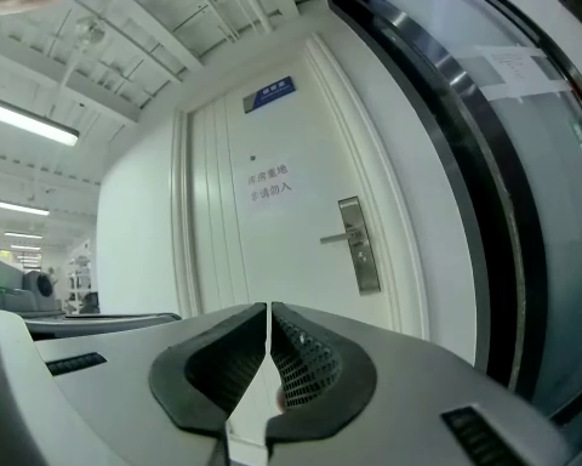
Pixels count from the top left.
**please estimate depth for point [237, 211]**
About 0.780 m

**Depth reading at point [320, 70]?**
About 0.669 m

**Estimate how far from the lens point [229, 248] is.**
About 0.776 m

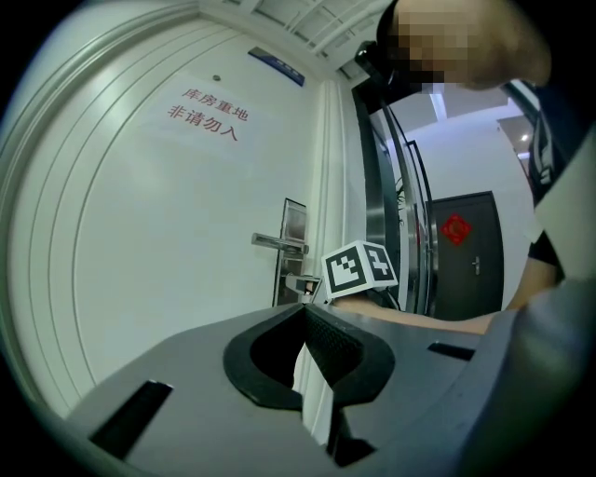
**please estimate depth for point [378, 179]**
About 0.563 m

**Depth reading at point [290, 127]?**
About 0.387 m

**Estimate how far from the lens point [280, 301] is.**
About 0.316 m

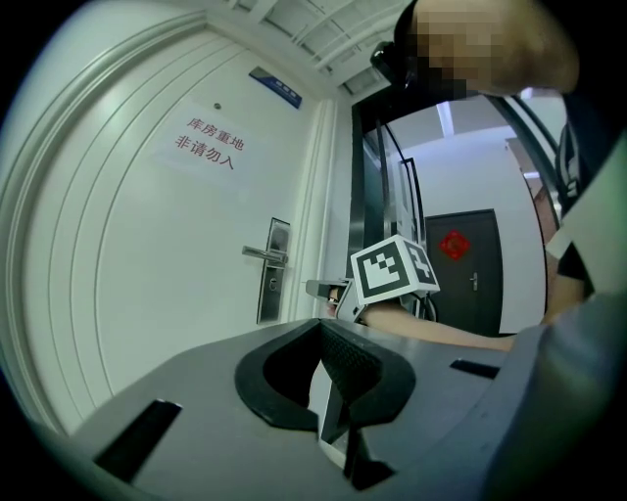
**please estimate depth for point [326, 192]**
About 0.574 m

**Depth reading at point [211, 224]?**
About 0.331 m

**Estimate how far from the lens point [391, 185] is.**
About 0.676 m

